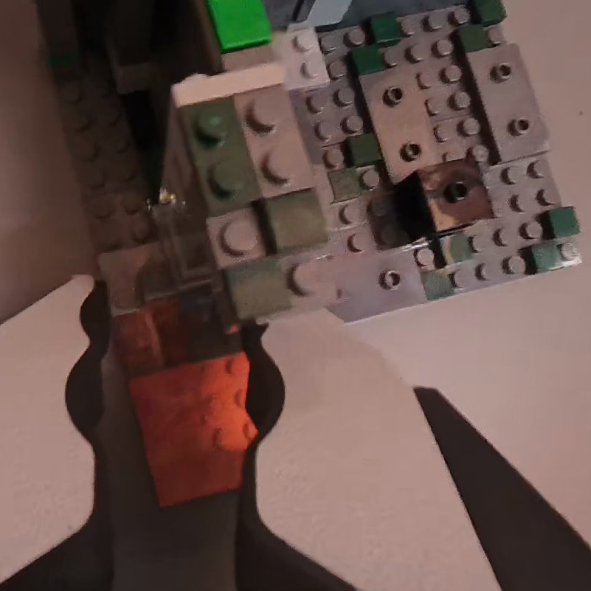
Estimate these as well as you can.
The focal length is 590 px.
Tell me how far into the scene pixel (583, 210) sits, measured from the camera. I need it in centimeters. Tell me briefly.
That's 19.2 cm.
Depth to pixel (401, 46), please. I need it in centimeters. Tell me briefly.
Around 17.7 cm.
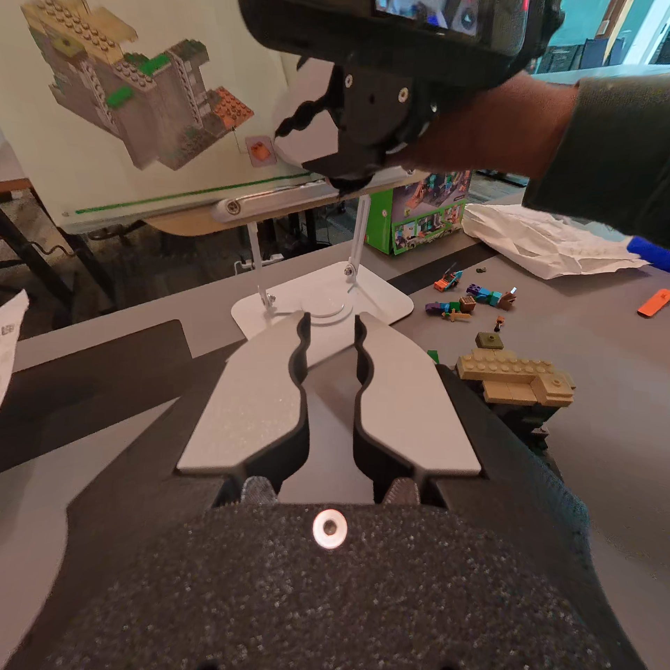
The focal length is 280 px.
Tell me how far into the scene pixel (193, 148) sits, measured from the camera. I need it in centimeters. Tell me briefly.
That's 20.3 cm.
Depth to pixel (260, 360), please. I need it in centimeters. Tell me briefly.
Around 9.4 cm.
